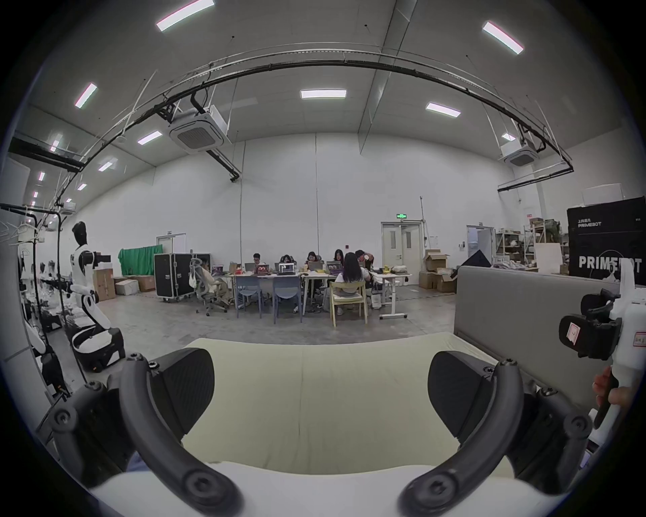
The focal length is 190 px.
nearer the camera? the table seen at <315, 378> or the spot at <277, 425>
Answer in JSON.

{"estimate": "spot at <277, 425>"}

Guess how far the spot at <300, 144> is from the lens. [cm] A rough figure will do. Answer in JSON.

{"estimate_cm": 599}

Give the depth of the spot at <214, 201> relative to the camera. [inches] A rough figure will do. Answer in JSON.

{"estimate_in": 236}

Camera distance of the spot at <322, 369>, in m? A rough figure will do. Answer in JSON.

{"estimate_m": 0.95}

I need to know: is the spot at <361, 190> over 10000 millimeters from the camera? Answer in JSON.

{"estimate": false}

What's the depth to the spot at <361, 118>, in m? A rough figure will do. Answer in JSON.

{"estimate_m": 5.12}

